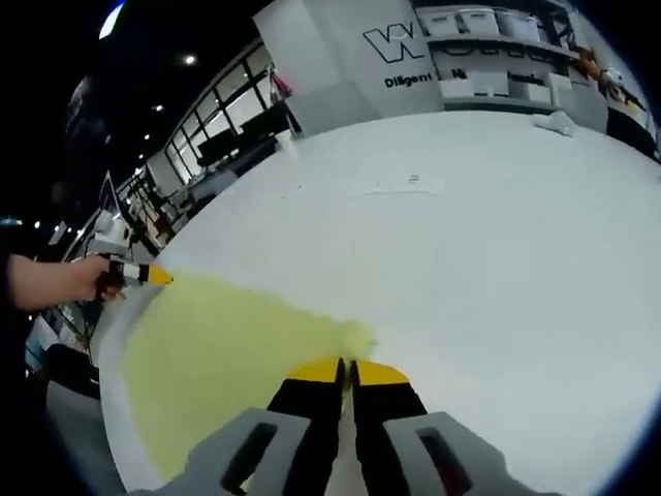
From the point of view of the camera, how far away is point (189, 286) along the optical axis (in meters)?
0.264

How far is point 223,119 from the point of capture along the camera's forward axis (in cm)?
332.7

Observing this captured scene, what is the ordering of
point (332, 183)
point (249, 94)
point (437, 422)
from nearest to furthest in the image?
point (437, 422), point (332, 183), point (249, 94)

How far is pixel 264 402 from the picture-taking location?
0.114 m

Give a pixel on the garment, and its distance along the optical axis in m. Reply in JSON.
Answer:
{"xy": [217, 351], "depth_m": 0.157}

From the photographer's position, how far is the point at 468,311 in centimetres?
11.8

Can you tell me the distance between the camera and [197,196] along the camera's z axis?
2.280 meters

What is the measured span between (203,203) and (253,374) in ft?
9.063

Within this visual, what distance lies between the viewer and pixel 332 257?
20.1 cm

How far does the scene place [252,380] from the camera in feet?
0.421

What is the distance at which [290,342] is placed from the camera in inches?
5.70

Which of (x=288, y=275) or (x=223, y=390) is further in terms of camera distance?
(x=288, y=275)

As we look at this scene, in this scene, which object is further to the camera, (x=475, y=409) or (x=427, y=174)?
(x=427, y=174)

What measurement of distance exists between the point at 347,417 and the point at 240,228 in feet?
1.095

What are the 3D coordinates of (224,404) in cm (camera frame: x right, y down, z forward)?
(-8.8, 10.8, 11.8)

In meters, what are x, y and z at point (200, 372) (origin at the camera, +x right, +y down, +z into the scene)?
(-0.127, 0.101, 0.145)

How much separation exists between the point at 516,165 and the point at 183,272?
562 millimetres

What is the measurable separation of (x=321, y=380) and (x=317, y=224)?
0.198m
